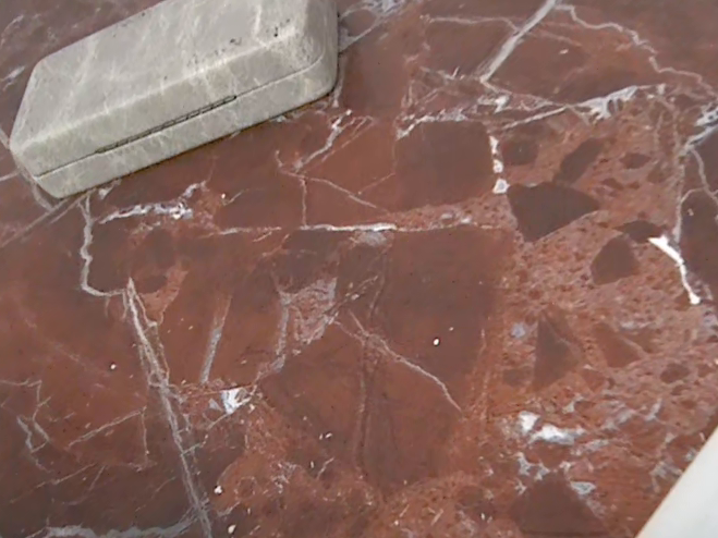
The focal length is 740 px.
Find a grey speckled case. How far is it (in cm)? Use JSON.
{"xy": [228, 52], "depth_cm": 31.3}
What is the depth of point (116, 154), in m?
0.351
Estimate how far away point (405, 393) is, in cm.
24.1
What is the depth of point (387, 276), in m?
0.267
